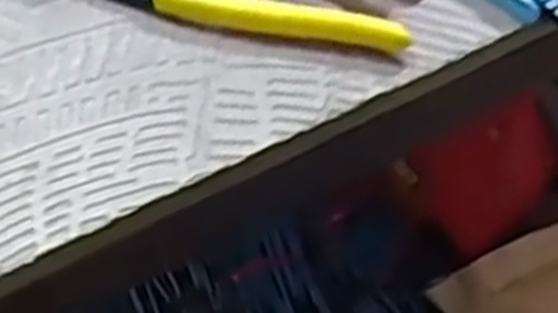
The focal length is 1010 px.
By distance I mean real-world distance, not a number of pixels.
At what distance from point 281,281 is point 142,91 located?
516 millimetres

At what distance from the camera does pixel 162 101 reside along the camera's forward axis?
0.399 meters

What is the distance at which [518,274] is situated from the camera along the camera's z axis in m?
0.849

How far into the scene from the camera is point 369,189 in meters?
0.929

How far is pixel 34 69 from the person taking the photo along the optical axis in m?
0.410

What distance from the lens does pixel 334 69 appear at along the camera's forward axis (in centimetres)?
40.6

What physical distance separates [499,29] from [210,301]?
1.512 feet

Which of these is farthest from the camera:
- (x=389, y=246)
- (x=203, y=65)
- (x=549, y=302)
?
(x=389, y=246)

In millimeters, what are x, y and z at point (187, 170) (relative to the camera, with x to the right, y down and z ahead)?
(-34, 5, 377)

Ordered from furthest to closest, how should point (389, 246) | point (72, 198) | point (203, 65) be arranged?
point (389, 246), point (203, 65), point (72, 198)

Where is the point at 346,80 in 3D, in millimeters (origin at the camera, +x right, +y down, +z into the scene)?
(26, -30, 402)

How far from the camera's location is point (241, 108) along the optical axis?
392 millimetres

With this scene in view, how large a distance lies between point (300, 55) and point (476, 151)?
1.277 feet

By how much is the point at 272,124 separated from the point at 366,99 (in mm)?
39

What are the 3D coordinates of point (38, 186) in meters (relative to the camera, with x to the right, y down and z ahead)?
(-0.090, 0.011, 0.375)

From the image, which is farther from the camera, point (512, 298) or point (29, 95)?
point (512, 298)

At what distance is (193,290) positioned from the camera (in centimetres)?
79.2

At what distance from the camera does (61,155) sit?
15.11 inches

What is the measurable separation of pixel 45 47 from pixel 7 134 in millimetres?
45

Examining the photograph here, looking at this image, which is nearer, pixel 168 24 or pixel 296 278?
pixel 168 24

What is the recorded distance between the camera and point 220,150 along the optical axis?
1.248ft

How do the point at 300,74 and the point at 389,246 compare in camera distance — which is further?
the point at 389,246
